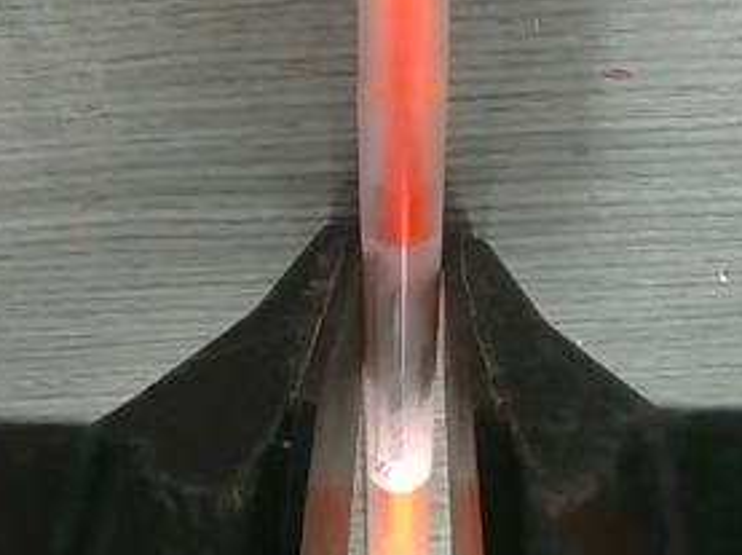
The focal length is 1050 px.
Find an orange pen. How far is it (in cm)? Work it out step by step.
Pixel: (403, 73)
Opposite edges: (360, 207), (443, 208)
Apparent span = √((443 - 360)² + (208 - 207)²) = 83 px
Actual span ≈ 1.0 cm
Distance from the camera = focal length · actual span / apparent span = 1050 · 1.0 / 83 = 12.7 cm
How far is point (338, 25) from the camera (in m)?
0.13
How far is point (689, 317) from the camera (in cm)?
15.9
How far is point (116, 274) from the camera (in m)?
0.15
